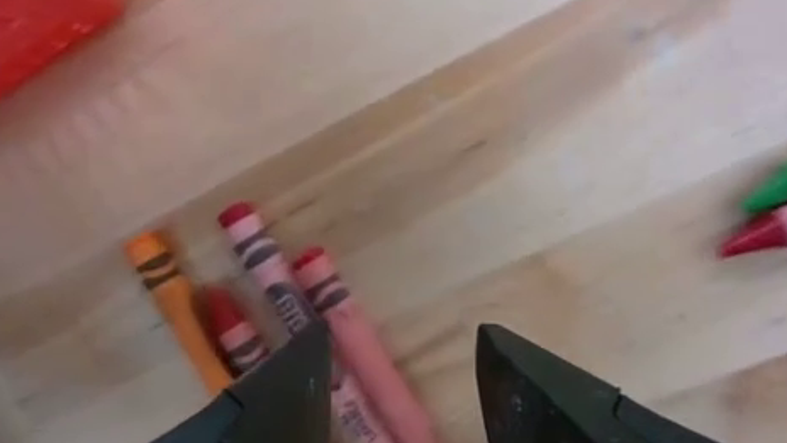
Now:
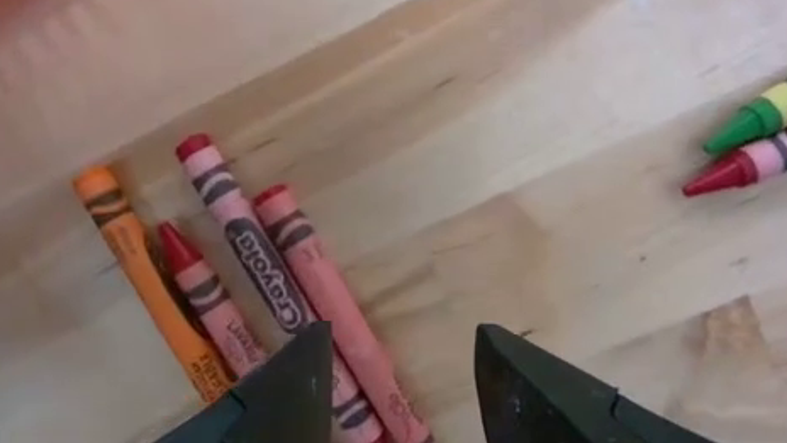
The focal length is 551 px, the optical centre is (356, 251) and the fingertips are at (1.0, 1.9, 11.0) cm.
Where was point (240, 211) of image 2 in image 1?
[279, 275]
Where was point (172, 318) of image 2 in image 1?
[216, 375]
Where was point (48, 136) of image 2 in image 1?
[102, 204]
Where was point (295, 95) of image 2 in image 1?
[332, 161]
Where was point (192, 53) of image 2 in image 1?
[234, 124]
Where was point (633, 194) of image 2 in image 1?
[669, 253]
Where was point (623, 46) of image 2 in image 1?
[655, 108]
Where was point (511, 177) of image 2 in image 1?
[543, 237]
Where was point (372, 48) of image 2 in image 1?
[404, 114]
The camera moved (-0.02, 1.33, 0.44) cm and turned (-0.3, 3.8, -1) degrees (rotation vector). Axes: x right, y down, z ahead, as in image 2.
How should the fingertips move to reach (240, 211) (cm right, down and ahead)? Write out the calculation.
Same point in image 1: (279, 275)
Lens distortion: small
Without the rotation = (279, 275) rotated by (0.3, -3.8, 1) degrees = (241, 271)
Disparity in y = 271 - 211 = 60 px
Pixels from centre = 271 - 251 = 20 px
Depth = (focal length * move down - pixels from centre * move ahead) / disparity = (551 * 1.33 - 20 * 0.44) / 60 = (732.83 - 8.8) / 60 = 724.03 / 60 = 12.1 cm
Right of the camera = (x - centre x) * depth / focal length = (240 - 356) * 12.1 / 551 = -2.5 cm
Down from the camera = (y - centre y) * depth / focal length = (211 - 251) * 12.1 / 551 = -0.9 cm
From the fingertips = (right, down, depth) - fingertips = (-2.5, -0.9, 12.1) - (1.0, 1.9, 11.0) = (-3.5, -2.8, 1.1) cm
If I closed now, would that point be between the fingertips? no
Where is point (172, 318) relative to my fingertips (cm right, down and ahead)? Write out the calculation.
Same point in image 1: (216, 375)
Lens distortion: small
Without the rotation = (216, 375) rotated by (0.3, -3.8, 1) degrees = (174, 372)
Disparity in y = 372 - 318 = 54 px
Pixels from centre = 372 - 251 = 121 px
Depth = (focal length * move down - pixels from centre * move ahead) / disparity = (551 * 1.33 - 121 * 0.44) / 54 = (732.83 - 53.24) / 54 = 679.59 / 54 = 12.6 cm
Right of the camera = (x - centre x) * depth / focal length = (172 - 356) * 12.6 / 551 = -4.2 cm
Down from the camera = (y - centre y) * depth / focal length = (318 - 251) * 12.6 / 551 = 1.5 cm
From the fingertips = (right, down, depth) - fingertips = (-4.2, 1.5, 12.6) - (1.0, 1.9, 11.0) = (-5.2, -0.4, 1.6) cm
If I closed now, would that point be between the fingertips? no
